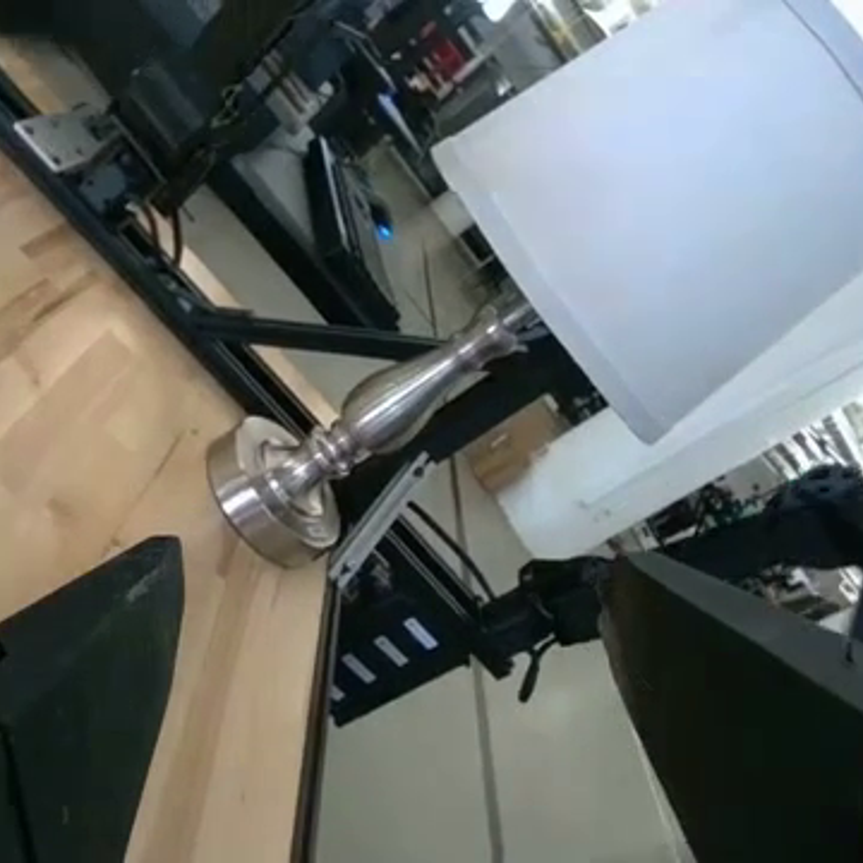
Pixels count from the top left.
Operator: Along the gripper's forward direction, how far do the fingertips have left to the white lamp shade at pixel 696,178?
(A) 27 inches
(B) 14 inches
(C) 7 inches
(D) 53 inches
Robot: (B) 14 inches
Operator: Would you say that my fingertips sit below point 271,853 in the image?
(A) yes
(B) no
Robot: (B) no
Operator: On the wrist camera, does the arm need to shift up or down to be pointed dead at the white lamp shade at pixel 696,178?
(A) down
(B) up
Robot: (B) up
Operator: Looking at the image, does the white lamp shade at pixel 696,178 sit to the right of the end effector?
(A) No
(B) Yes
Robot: (B) Yes
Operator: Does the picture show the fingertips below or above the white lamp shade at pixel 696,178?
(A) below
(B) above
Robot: (A) below
